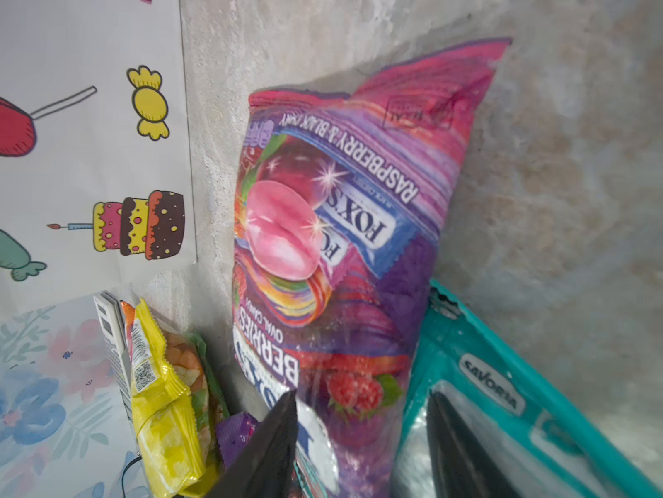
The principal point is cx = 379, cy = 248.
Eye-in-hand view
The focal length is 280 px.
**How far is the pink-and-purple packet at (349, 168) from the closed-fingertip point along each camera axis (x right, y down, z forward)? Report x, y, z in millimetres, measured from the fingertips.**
[-6, -74, -9]

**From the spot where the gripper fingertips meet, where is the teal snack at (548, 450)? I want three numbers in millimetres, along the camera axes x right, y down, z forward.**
[50, 2, -17]

